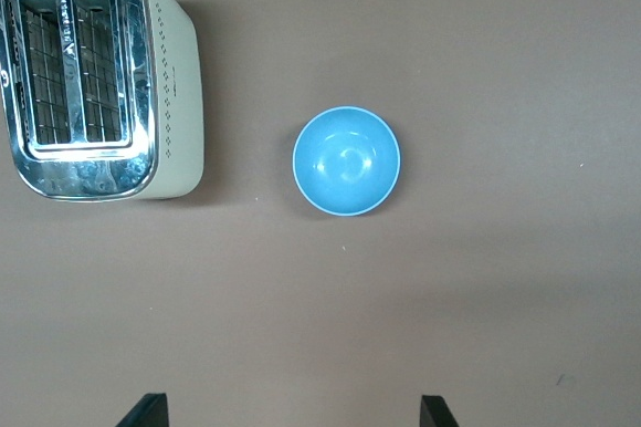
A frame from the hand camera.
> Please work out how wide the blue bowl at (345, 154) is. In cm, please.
14 cm
